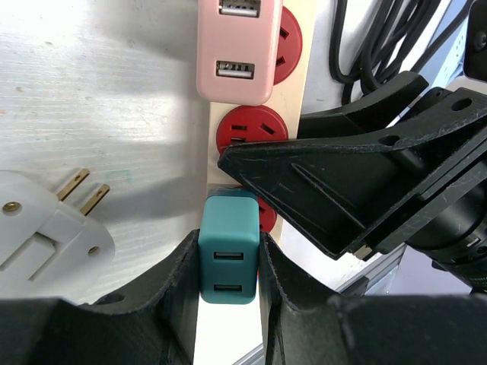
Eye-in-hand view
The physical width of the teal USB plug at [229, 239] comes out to 2.4 cm.
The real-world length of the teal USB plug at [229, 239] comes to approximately 5.4 cm.
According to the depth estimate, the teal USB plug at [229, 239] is 12.0 cm from the camera.
